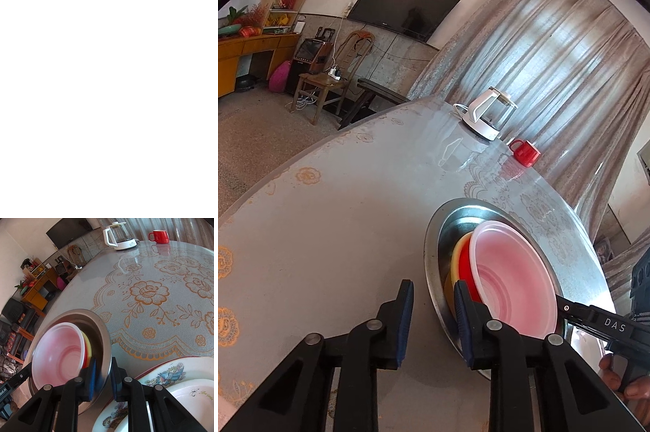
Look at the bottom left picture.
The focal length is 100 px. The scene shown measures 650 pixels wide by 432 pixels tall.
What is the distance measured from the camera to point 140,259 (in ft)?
1.014

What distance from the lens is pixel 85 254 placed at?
174.6cm

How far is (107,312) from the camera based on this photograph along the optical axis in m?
0.212

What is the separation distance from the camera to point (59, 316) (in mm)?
177

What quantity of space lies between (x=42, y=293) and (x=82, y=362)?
310.8 cm

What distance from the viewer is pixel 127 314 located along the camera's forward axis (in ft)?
0.619

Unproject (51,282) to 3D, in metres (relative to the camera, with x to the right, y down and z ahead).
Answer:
(-1.541, -1.215, 2.350)

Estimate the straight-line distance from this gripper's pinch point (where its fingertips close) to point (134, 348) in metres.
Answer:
0.052

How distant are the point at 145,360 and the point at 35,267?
336.4 centimetres

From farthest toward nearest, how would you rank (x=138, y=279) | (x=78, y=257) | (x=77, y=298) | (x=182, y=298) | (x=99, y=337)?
(x=78, y=257), (x=77, y=298), (x=138, y=279), (x=182, y=298), (x=99, y=337)

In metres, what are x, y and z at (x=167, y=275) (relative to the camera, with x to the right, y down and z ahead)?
(0.159, -0.133, 0.210)

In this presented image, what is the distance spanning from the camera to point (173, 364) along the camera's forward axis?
78 millimetres

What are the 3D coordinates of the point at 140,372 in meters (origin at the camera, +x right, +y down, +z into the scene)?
(0.047, 0.065, 0.124)

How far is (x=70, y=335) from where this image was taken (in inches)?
6.06

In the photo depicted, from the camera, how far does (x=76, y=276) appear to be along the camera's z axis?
0.441 metres

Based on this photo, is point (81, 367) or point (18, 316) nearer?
point (81, 367)

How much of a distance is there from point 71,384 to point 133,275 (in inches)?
11.34

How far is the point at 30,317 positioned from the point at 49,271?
1.328 metres

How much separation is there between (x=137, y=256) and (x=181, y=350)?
1.264 feet

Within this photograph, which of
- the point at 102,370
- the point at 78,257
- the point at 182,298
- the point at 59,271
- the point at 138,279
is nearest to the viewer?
the point at 102,370

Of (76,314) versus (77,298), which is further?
(77,298)

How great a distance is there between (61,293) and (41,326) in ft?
0.540

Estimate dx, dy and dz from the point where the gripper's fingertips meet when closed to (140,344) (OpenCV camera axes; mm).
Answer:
(56, -18, 22)

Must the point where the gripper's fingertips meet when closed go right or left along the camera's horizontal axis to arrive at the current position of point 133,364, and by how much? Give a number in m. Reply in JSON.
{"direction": "right", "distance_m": 0.044}

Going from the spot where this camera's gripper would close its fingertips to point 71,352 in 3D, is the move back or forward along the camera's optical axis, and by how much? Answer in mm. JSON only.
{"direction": "forward", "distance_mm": 38}

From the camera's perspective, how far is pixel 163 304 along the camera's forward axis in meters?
0.169

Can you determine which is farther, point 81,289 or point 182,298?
point 81,289
